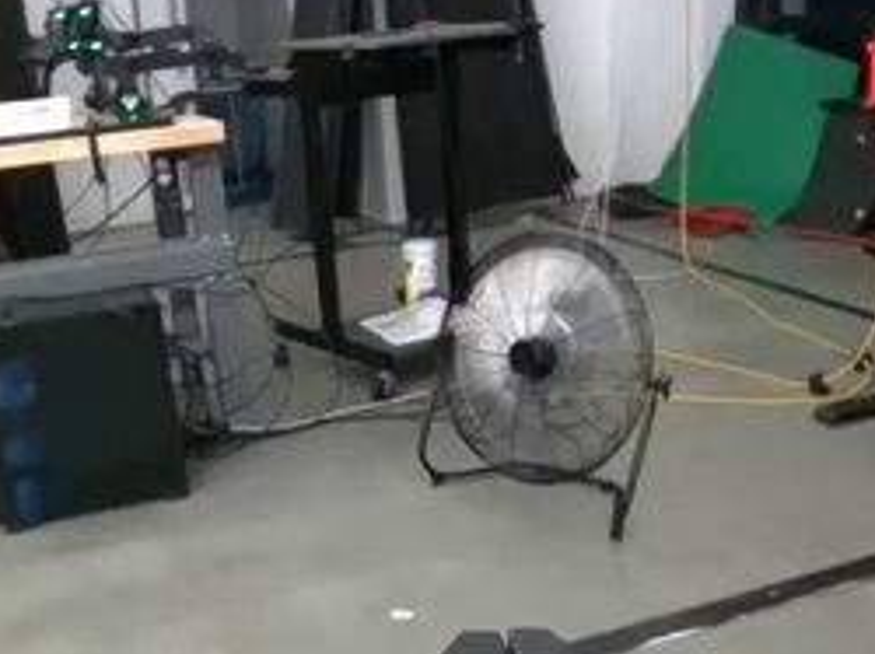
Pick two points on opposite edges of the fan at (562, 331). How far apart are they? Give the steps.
True size ≈ 50.9 cm
Opposite edges: (518, 479), (589, 244)
Apparent size = √((589 - 518)² + (479 - 244)²) = 245 px
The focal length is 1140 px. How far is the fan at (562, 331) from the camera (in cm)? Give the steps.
Distance from the camera = focal length · true size / apparent size = 1140 · 50.9 / 245 = 236.8 cm
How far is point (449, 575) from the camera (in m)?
2.202
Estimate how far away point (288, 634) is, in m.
2.058
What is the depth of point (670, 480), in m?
2.509
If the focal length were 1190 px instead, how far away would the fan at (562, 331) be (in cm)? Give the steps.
Distance from the camera = focal length · true size / apparent size = 1190 · 50.9 / 245 = 247.2 cm
